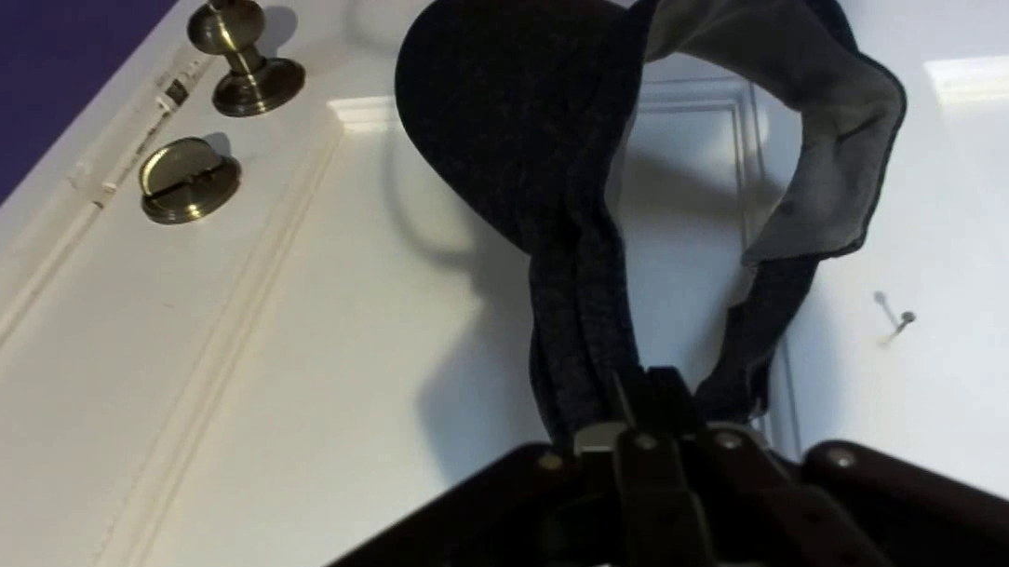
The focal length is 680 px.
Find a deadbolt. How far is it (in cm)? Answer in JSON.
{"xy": [189, 175], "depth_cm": 43.3}
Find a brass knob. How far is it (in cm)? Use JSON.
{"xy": [260, 85], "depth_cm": 49.8}
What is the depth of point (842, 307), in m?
0.315
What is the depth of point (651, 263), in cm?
36.6
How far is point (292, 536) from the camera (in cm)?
30.1
